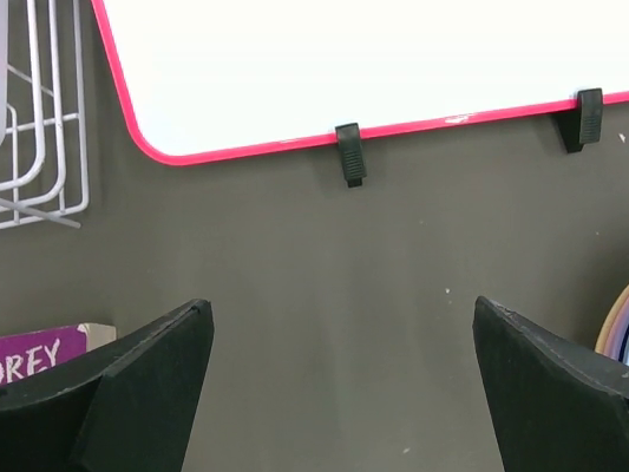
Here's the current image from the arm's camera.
What's the z-distance of the purple book near [19, 354] from the camera?
[A] 25.3 cm [B] 14.3 cm [C] 44.7 cm
=> A
What's the z-distance of the spot at [541, 200] from the camera?
[A] 206.4 cm [B] 28.1 cm [C] 54.6 cm [D] 106.2 cm
=> B
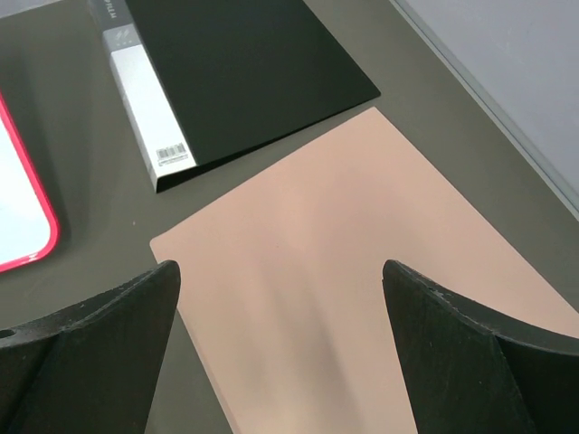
What's the z-distance of the black binder near [244, 72] from the camera?
[A] 37.9 cm [B] 25.6 cm
=> A
What's the z-distance of the spot at [206, 85] from the camera?
[A] 353.1 cm [B] 36.9 cm [C] 166.4 cm [D] 78.4 cm
=> B
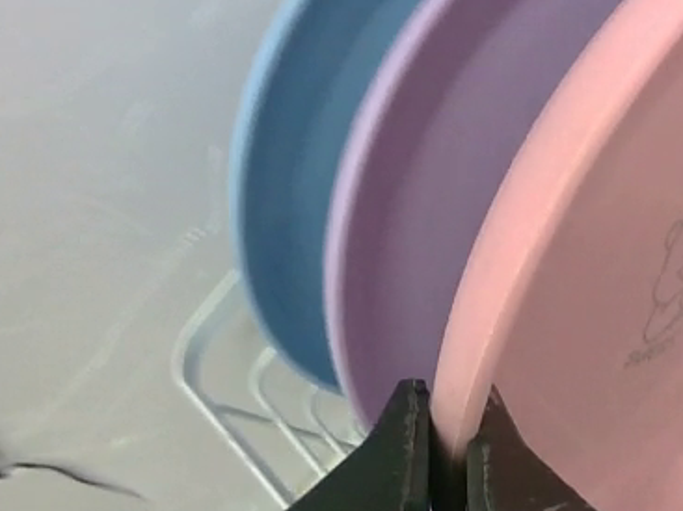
What's the z-distance of the spot at [8, 168] from the camera?
[A] 139.6 cm [B] 46.9 cm [C] 80.9 cm [D] 27.2 cm
=> D
What's the z-distance of the blue plate near [306, 138] from the camera?
[A] 23.7 cm [B] 42.6 cm
=> A
